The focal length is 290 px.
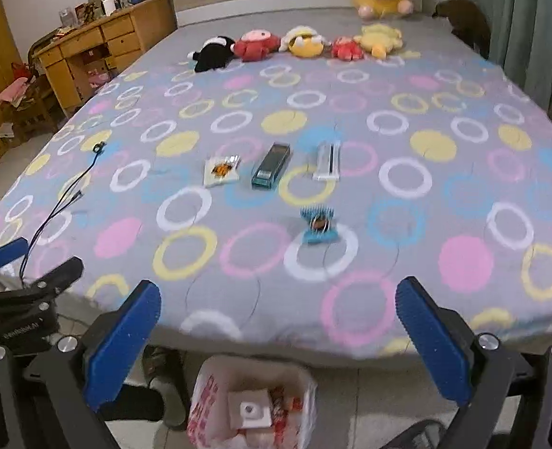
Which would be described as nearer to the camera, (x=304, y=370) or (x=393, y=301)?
(x=393, y=301)

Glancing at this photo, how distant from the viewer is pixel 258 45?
3.149ft

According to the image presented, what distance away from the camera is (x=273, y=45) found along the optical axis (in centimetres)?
99.7

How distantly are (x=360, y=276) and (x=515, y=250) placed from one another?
10.77 inches

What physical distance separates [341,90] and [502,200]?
0.52 m

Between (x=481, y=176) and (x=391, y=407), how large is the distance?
1.938 ft

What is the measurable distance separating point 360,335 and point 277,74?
82.5 cm

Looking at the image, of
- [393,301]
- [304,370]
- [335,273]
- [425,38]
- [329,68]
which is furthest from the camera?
[425,38]

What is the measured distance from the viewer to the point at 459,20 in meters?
1.11

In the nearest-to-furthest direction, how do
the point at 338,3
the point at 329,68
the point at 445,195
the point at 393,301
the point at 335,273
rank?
the point at 393,301 → the point at 335,273 → the point at 445,195 → the point at 329,68 → the point at 338,3

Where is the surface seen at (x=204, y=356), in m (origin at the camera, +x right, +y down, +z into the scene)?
(-0.205, 0.383, 0.769)

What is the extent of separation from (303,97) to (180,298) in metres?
0.60

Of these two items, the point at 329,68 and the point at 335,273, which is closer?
the point at 335,273

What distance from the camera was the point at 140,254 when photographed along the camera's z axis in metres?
0.46

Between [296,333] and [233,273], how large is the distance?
12.5cm

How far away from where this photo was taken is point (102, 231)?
509 mm

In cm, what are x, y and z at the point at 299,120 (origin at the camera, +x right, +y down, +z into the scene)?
(5.5, -24.6, 66.6)

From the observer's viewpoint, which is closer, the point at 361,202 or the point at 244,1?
the point at 361,202

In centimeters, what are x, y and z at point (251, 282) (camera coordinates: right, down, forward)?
(-3.5, 8.1, 40.7)

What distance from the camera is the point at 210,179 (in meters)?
0.56

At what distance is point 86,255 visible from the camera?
1.557ft

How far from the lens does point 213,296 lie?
0.40m

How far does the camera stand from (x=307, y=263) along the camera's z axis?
1.359 ft
